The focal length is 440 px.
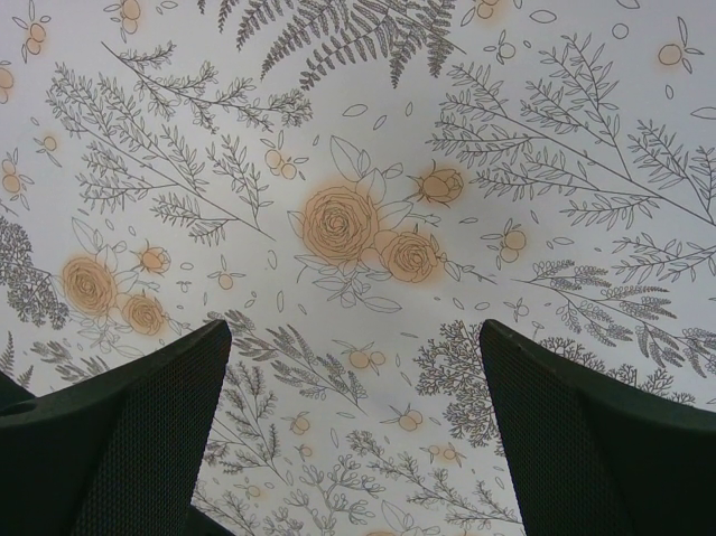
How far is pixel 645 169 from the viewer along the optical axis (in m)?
0.194

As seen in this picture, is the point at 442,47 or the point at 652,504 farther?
the point at 442,47

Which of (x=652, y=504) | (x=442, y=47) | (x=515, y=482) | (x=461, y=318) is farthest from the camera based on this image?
(x=461, y=318)

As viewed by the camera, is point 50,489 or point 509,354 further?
point 509,354

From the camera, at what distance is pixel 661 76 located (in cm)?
18.4

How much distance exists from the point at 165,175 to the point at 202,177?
2.3cm

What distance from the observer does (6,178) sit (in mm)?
270

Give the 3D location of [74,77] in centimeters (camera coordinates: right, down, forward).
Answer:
(-15.7, -10.5, 24.2)

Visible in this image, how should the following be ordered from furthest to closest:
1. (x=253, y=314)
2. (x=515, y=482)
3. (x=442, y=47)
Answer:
(x=253, y=314) > (x=442, y=47) > (x=515, y=482)

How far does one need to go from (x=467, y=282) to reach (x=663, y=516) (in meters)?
0.166

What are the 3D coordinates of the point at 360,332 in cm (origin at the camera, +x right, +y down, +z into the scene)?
(0.1, 3.6, 24.6)

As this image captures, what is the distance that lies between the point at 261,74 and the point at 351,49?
0.047 m

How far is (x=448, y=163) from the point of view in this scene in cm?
21.2

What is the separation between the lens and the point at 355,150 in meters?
0.219

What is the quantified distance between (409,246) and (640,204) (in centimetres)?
10.7

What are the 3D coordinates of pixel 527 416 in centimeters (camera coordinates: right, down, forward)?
(4.2, 3.7, 10.8)

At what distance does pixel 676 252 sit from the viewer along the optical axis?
20.0 cm

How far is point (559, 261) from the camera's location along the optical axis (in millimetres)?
212

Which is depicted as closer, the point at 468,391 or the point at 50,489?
the point at 50,489

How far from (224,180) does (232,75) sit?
0.054 meters

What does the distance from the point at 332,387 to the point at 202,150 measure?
0.500 feet

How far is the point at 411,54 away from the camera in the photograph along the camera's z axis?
0.202 meters

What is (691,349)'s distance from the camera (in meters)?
0.210
